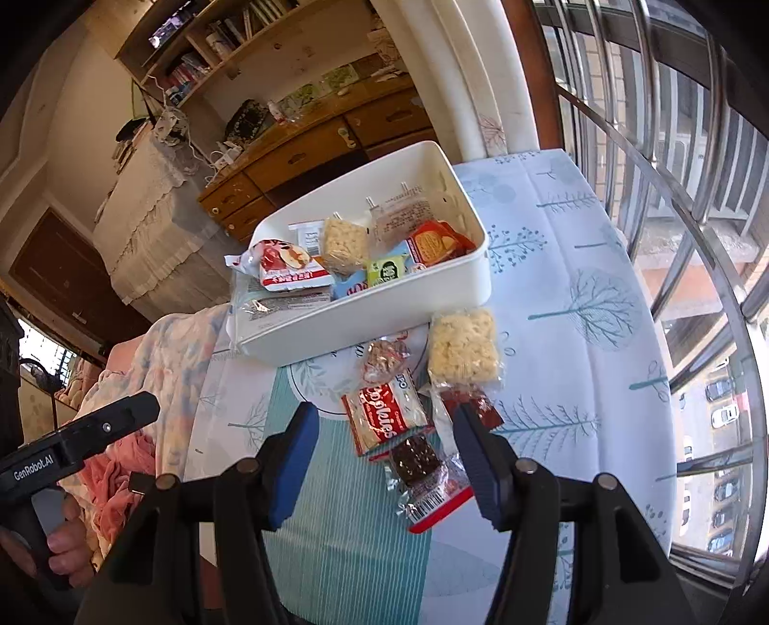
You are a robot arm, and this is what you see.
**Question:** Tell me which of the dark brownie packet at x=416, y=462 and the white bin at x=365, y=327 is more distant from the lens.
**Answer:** The more distant is the white bin.

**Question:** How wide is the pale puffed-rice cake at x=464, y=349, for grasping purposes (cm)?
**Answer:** Approximately 6.0 cm.

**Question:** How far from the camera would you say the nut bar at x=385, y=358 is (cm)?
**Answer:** The depth is 27.1 cm.

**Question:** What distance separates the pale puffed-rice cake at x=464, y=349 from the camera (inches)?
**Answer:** About 9.6 in.

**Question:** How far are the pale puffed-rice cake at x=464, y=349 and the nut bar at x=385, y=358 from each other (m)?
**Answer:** Just about 0.074 m.

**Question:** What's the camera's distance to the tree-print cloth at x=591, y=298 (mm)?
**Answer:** It's about 246 mm away.

